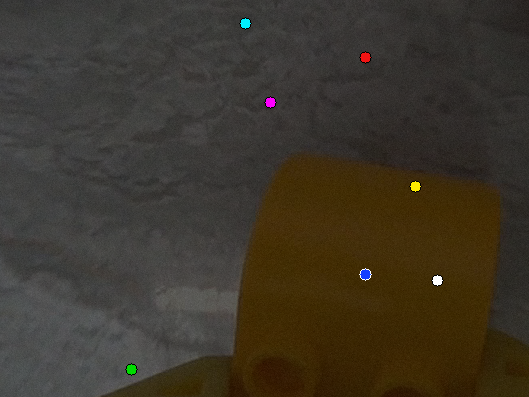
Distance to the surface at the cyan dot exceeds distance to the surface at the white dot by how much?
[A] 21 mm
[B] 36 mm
[B]
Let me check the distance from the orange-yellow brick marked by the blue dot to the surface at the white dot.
9 mm
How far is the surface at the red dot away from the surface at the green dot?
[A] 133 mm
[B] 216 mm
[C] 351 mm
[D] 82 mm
[D]
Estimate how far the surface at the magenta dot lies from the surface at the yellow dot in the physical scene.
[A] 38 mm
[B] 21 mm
[A]
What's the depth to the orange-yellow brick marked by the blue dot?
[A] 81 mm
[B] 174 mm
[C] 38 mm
[A]
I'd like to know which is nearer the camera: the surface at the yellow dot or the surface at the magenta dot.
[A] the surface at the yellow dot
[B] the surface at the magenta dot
[A]
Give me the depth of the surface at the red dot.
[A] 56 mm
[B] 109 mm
[B]
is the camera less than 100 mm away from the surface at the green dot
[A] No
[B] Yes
[A]
